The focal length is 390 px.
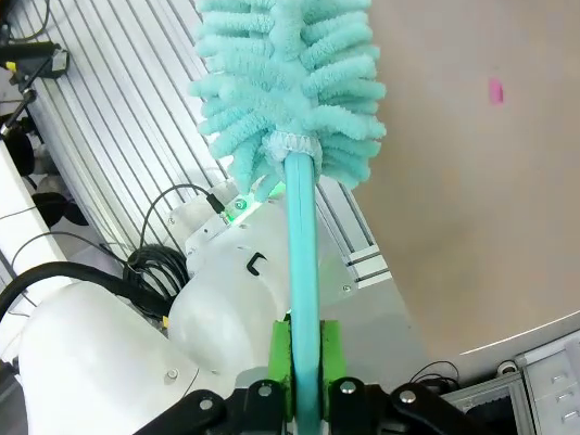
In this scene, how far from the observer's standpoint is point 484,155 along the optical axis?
1.107 ft

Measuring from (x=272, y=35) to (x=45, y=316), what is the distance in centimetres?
25.9

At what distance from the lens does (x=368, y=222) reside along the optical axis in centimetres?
39.4

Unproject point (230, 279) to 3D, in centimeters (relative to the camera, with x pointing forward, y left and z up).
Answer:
(39.0, 6.0, -6.2)

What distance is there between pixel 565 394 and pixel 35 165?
5.384 ft

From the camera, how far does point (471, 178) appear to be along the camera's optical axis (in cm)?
34.9

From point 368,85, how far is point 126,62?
21.26 inches

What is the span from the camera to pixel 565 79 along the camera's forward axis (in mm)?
287

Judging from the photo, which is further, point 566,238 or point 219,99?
point 566,238

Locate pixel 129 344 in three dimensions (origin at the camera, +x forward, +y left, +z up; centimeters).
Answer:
(26.6, 12.0, -9.5)

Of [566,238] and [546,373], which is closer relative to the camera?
[566,238]

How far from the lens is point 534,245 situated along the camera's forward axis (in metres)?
0.35

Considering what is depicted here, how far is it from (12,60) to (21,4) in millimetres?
302

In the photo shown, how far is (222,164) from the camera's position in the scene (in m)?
0.56

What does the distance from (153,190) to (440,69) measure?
18.50 inches

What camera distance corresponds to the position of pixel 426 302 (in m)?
0.41

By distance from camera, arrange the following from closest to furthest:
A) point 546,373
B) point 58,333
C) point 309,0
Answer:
1. point 309,0
2. point 58,333
3. point 546,373

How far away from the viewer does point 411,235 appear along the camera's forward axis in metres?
0.39

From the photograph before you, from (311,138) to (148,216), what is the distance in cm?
54.4

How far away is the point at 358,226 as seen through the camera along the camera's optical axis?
0.53m

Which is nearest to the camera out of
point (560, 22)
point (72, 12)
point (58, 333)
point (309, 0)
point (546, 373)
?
point (309, 0)

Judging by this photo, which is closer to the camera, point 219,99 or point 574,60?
point 219,99

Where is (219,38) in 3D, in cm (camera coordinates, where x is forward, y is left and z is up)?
(12.6, 2.4, 6.3)
